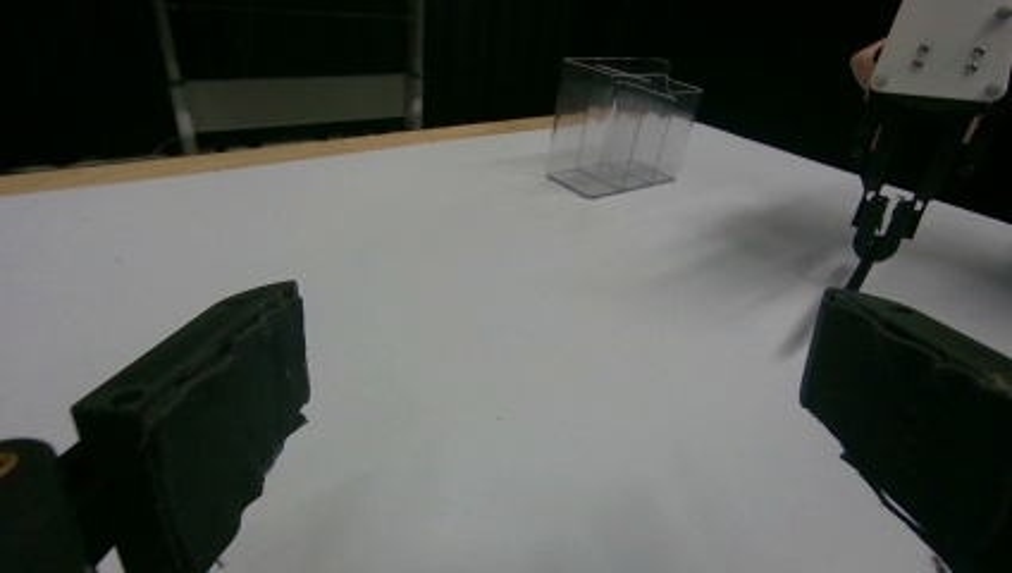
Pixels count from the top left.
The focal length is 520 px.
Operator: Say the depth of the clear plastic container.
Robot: 42.0 cm
